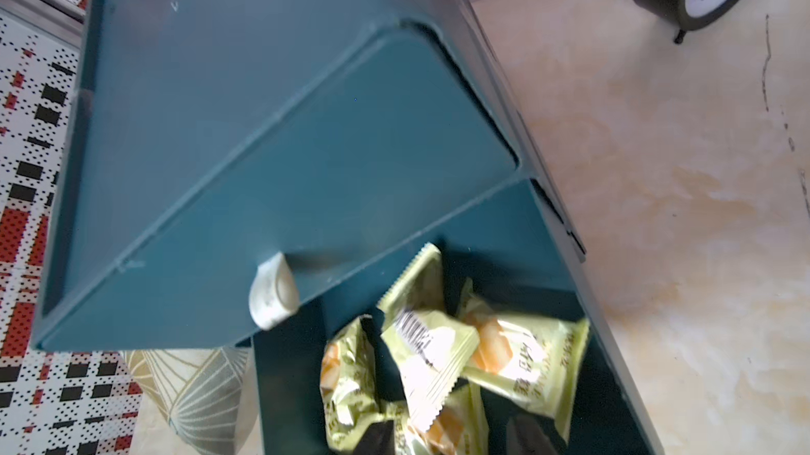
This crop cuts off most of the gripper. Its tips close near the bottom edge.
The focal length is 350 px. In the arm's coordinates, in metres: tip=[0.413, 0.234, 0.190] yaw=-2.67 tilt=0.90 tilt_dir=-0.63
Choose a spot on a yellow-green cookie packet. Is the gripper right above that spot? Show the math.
Yellow-green cookie packet: at (431, 344)
Spot straight below the gripper: (572, 403)
Error right in the picture: about -0.039 m
Error up in the picture: about 0.030 m
Picture right, in the arm's axes = (cos(yaw), sin(yaw)) = (cos(-2.67), sin(-2.67)) = (-0.891, -0.454)
Picture up, in the arm's axes = (-sin(yaw), cos(yaw)) = (0.454, -0.891)
Move = error right * picture right + error up * picture up = -0.039 * (-0.891, -0.454) + 0.030 * (0.454, -0.891) = (0.048, -0.009) m
Goal = tip + move = (0.413, 0.234) + (0.048, -0.009) = (0.461, 0.225) m
Length of the move = sqrt(0.048^2 + (-0.009)^2) = 0.049 m
Lined up (within 0.02 m)? 0.049 >= 0.02, so no
